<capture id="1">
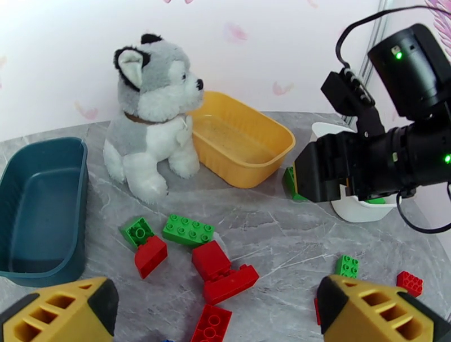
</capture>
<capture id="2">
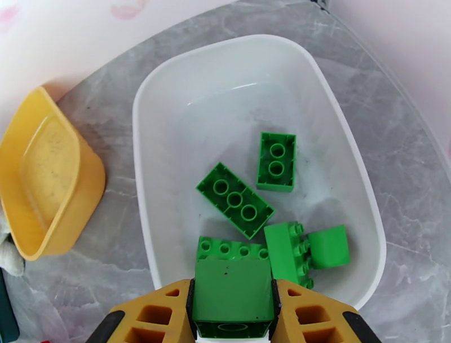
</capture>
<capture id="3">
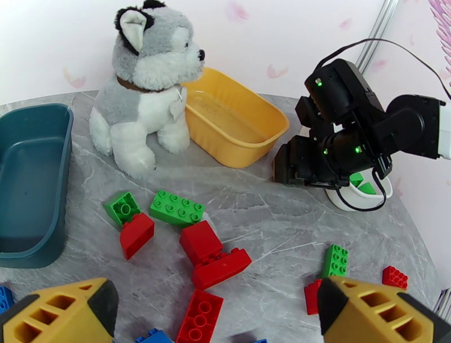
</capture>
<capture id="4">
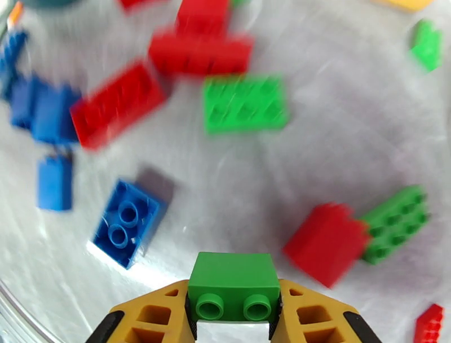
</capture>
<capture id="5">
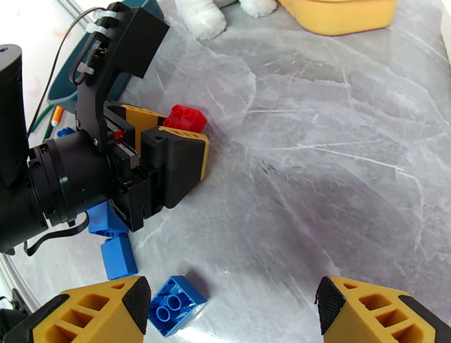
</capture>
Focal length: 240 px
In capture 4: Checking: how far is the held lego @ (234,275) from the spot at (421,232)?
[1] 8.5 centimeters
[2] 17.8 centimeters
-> [2] 17.8 centimeters
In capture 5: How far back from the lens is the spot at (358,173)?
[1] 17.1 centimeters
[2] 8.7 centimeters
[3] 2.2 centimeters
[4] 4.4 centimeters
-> [1] 17.1 centimeters
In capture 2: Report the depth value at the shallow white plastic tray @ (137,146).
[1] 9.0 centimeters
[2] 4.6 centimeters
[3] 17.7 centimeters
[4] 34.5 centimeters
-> [3] 17.7 centimeters
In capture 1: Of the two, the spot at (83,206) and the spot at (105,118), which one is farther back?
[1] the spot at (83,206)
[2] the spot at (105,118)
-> [2] the spot at (105,118)
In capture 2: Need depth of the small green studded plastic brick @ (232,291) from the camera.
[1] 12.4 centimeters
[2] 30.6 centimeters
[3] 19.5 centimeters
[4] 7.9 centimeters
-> [4] 7.9 centimeters
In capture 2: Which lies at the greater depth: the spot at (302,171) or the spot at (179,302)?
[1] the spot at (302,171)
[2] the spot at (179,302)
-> [1] the spot at (302,171)
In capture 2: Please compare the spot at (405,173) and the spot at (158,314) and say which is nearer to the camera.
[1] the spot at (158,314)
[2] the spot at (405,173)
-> [1] the spot at (158,314)
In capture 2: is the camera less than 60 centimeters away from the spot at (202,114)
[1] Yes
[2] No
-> [1] Yes
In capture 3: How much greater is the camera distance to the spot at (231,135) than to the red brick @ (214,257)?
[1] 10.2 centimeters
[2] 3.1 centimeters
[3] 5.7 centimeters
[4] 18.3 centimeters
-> [4] 18.3 centimeters
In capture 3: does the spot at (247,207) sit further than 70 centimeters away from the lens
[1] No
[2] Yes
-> [1] No
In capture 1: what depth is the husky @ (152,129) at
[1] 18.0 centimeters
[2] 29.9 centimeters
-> [2] 29.9 centimeters
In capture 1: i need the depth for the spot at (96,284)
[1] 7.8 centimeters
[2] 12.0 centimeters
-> [1] 7.8 centimeters
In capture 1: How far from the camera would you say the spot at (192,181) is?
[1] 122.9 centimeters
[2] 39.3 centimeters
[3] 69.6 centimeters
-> [2] 39.3 centimeters
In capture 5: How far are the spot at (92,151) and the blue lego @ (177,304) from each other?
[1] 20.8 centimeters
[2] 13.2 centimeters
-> [2] 13.2 centimeters
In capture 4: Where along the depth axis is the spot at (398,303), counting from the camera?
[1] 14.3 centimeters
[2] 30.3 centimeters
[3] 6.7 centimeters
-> [1] 14.3 centimeters
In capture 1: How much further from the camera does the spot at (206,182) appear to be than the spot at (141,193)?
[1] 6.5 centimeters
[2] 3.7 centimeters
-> [1] 6.5 centimeters
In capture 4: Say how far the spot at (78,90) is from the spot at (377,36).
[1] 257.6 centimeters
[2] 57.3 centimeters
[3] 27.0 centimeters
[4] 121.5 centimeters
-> [3] 27.0 centimeters
